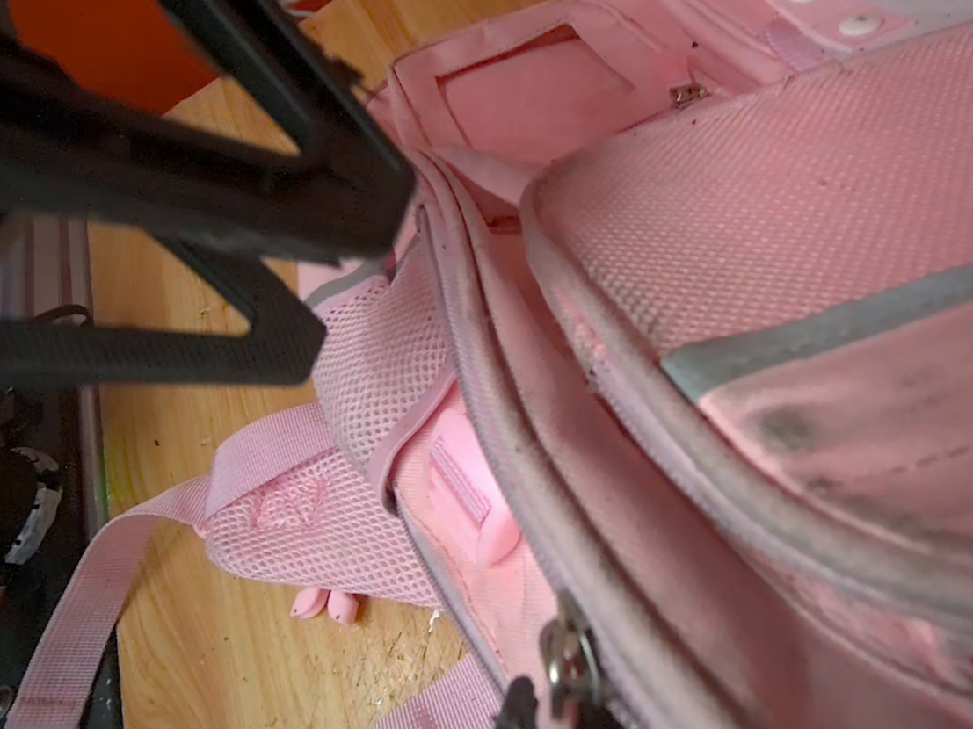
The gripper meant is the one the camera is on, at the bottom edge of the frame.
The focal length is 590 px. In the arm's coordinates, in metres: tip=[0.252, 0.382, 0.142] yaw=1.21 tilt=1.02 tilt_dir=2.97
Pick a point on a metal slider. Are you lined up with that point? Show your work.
Metal slider: at (570, 658)
Spot straight below the gripper: (659, 713)
Gap right in the picture ~ 0.005 m (measured in the arm's xy plane; from this camera angle, the point appears left of the landing spot)
Gap up in the picture ~ 0.005 m
Picture right, in the arm's axes = (cos(yaw), sin(yaw)) = (cos(1.21), sin(1.21)) = (0.353, 0.936)
Picture up, in the arm's axes = (-sin(yaw), cos(yaw)) = (-0.936, 0.353)
Move = gap right * picture right + gap up * picture up = 0.005 * (0.353, 0.936) + 0.005 * (-0.936, 0.353) = (-0.003, 0.006) m
Target = tip + move = (0.252, 0.382) + (-0.003, 0.006) = (0.249, 0.388) m
Distance to move = sqrt((-0.003)**2 + 0.006**2) = 0.007 m
Lined up (within 0.02 m)? 0.007 < 0.02, so yes
